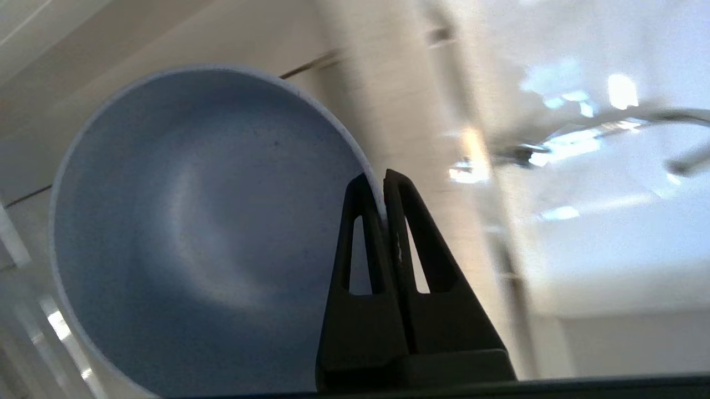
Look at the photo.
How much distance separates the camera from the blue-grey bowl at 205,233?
approx. 19.2 centimeters

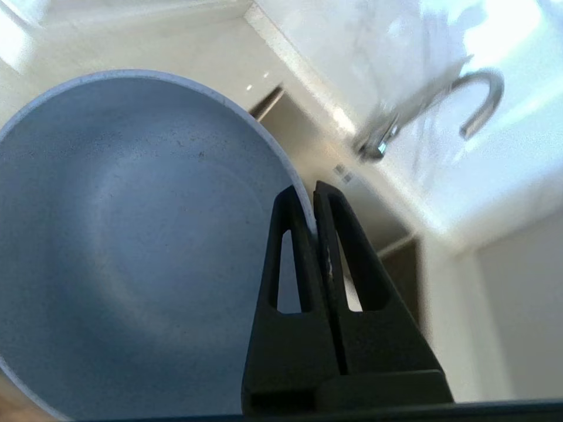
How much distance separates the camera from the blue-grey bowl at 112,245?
approx. 18.3 centimeters

